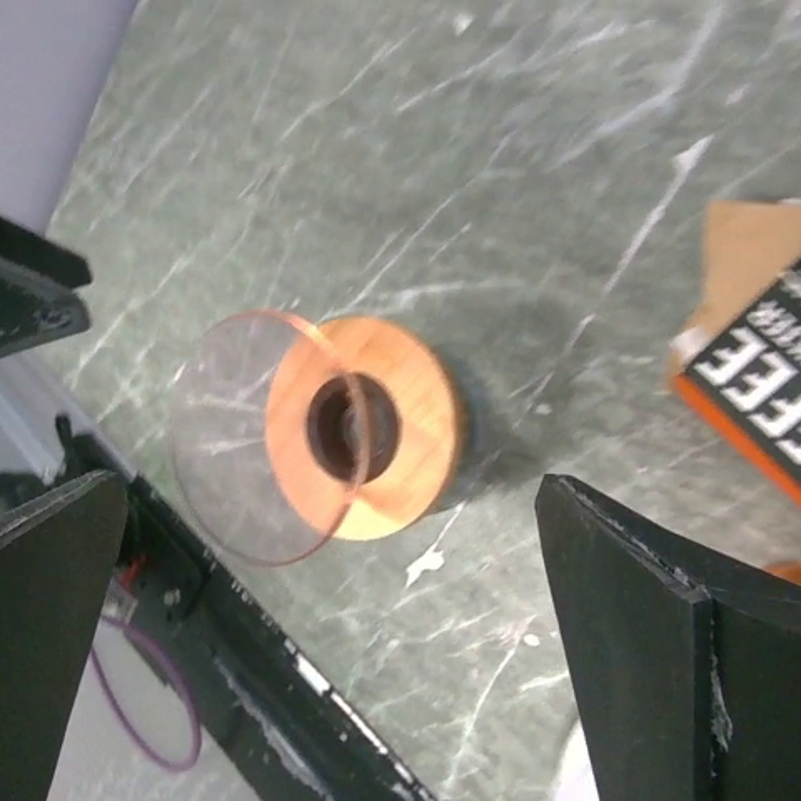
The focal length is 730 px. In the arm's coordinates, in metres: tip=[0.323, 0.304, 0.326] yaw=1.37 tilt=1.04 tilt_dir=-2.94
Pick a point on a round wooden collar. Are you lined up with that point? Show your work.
Round wooden collar: pixel (391, 362)
Going straight down, the gripper lands at: (660, 453)
Offset right in the picture ≈ -0.110 m
Offset up in the picture ≈ 0.047 m
Picture right, in the arm's axes = (cos(yaw), sin(yaw)) = (cos(1.37), sin(1.37)) = (0.199, 0.980)
Picture up, in the arm's axes = (-sin(yaw), cos(yaw)) = (-0.980, 0.199)
Move = offset right * picture right + offset up * picture up = -0.110 * (0.199, 0.980) + 0.047 * (-0.980, 0.199) = (-0.068, -0.098) m
Target = tip + move = (0.323, 0.304) + (-0.068, -0.098) = (0.255, 0.206) m
Distance to move = sqrt((-0.068)^2 + (-0.098)^2) = 0.119 m
Lined up (within 0.02 m)? 0.119 >= 0.02, so no
